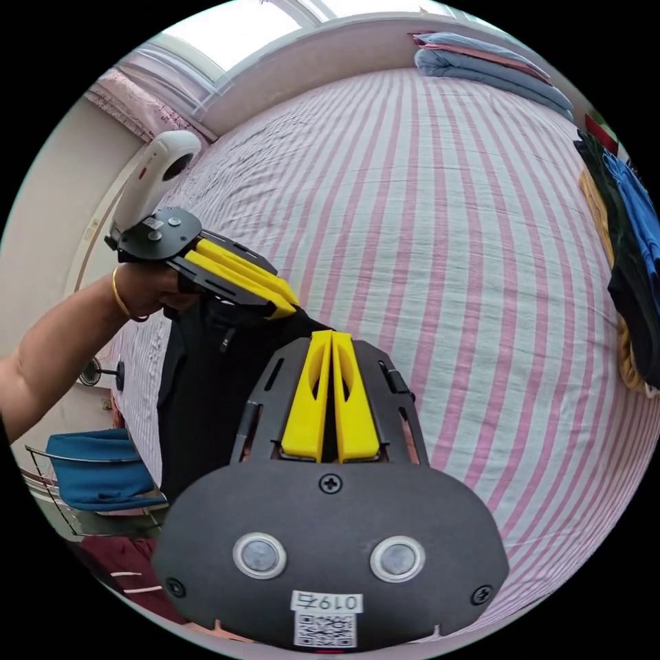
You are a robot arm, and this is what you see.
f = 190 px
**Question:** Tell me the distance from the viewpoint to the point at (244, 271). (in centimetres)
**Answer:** Looks like 17.5 centimetres.

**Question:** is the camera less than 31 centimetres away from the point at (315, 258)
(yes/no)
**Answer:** Yes

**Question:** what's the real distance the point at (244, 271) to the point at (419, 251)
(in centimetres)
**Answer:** I get 17.4 centimetres.

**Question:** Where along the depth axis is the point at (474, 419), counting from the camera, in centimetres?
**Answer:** Around 12.4 centimetres.

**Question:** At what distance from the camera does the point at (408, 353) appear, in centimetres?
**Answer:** It's 16.1 centimetres away.

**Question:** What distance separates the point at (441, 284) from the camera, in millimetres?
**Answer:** The camera is 156 millimetres from the point at (441, 284).

